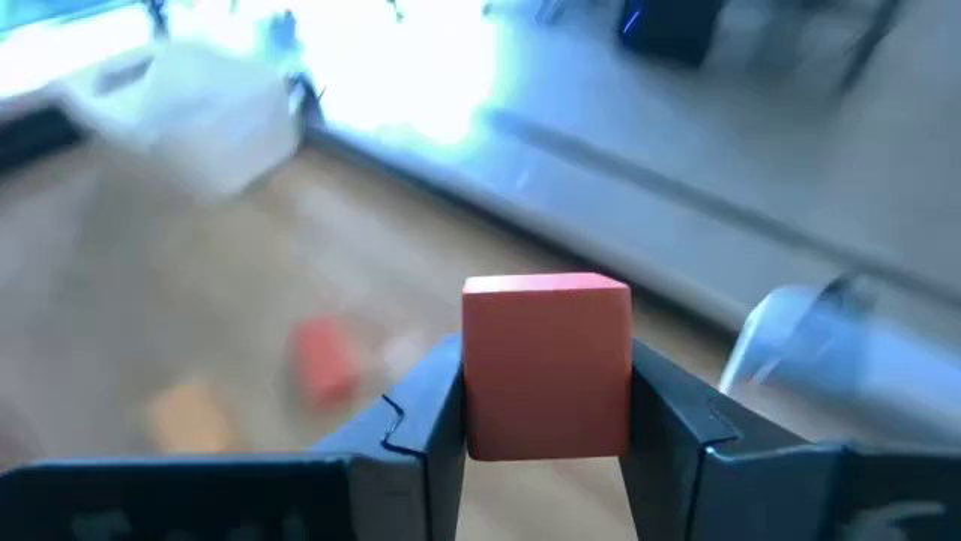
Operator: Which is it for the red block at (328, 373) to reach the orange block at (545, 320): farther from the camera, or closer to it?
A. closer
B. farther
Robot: A
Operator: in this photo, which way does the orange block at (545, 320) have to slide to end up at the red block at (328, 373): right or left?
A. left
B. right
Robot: A
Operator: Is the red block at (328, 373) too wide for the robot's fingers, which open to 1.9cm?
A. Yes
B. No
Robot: A
